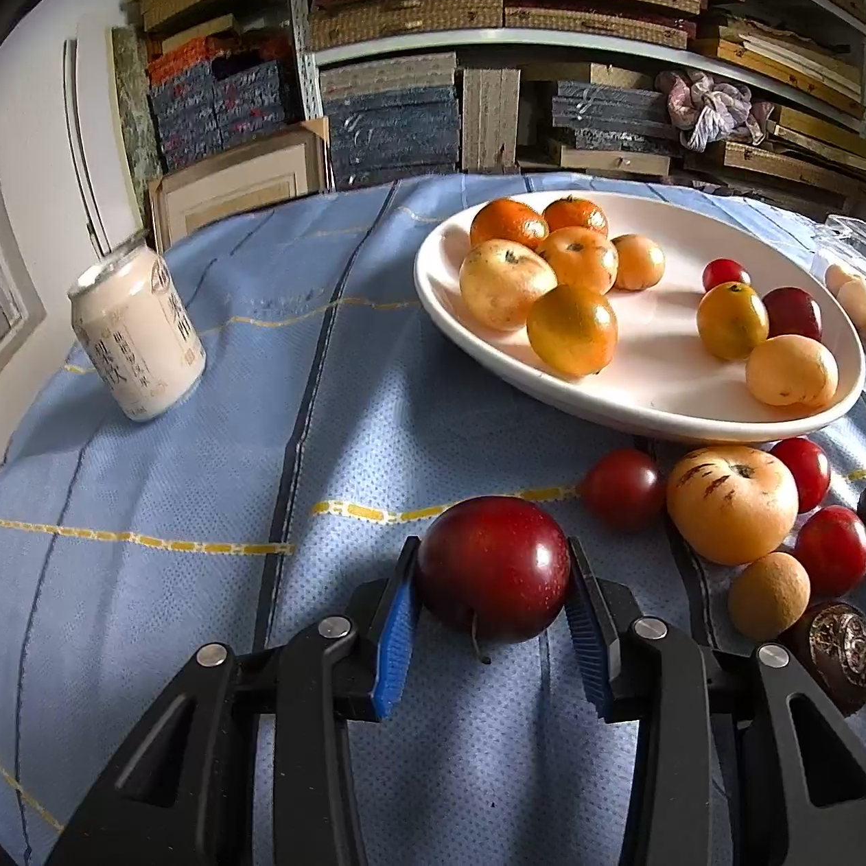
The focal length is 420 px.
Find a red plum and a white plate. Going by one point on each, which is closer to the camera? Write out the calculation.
Red plum: at (494, 568), depth ≈ 9.4 cm
White plate: at (637, 414), depth ≈ 12.8 cm
Compare the depths: 9.4 < 12.8
Closer: red plum
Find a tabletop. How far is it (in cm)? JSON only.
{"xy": [218, 469], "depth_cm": 16.1}
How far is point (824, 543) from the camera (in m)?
0.109
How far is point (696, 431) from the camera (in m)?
0.125
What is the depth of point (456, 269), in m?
0.218
